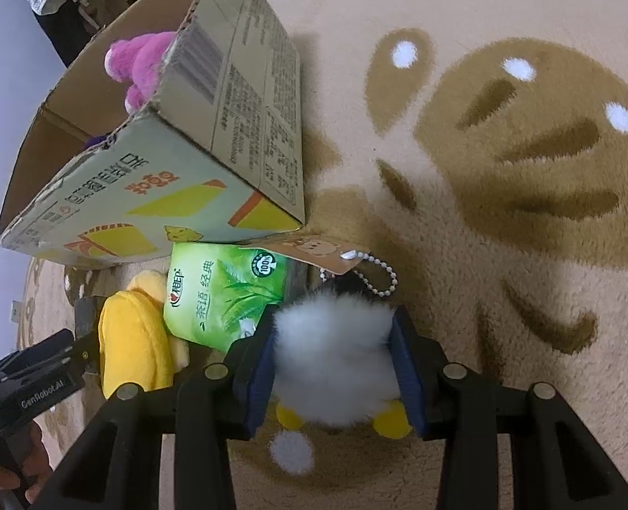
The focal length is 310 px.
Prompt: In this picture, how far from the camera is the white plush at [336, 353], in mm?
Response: 98 millimetres

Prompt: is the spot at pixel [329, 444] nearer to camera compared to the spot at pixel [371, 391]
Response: no

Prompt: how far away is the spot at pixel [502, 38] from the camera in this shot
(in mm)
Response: 139 millimetres

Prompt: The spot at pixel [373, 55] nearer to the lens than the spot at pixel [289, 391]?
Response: no

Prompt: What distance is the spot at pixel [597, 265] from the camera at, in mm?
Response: 95 millimetres

